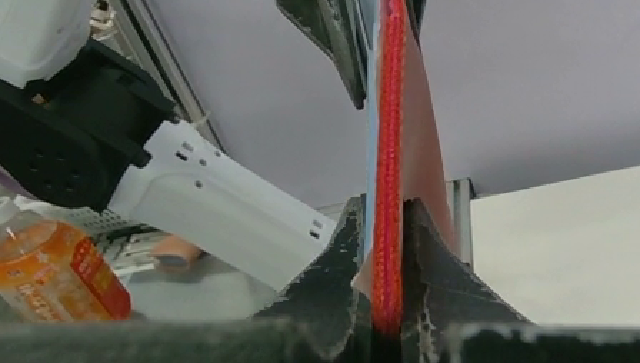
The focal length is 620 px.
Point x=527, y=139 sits 72.5 cm from the camera.
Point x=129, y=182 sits 40.9 cm from the camera.
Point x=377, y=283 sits 9.5 cm from the camera.
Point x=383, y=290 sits 9.3 cm from the camera.
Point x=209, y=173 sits 42.3 cm from the camera.
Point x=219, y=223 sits 42.6 cm from the camera.
